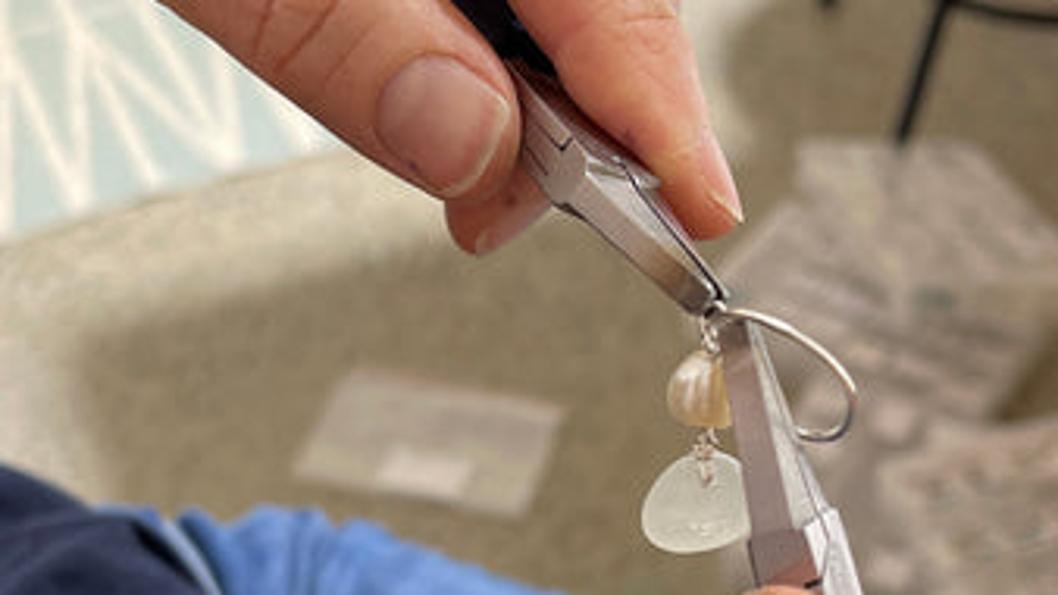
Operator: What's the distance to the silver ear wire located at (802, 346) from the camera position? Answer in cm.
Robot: That's 31.2 centimetres.
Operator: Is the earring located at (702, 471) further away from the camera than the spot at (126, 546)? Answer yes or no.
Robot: No.
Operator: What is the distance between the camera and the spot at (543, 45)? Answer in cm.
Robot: 32.1 centimetres from the camera.
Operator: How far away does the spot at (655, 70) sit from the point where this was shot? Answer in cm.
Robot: The spot at (655, 70) sits about 31.5 centimetres away.
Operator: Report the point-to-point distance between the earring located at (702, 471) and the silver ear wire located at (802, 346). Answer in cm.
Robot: They're about 1.9 centimetres apart.
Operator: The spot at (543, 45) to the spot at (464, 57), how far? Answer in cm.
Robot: It's about 1.2 centimetres.
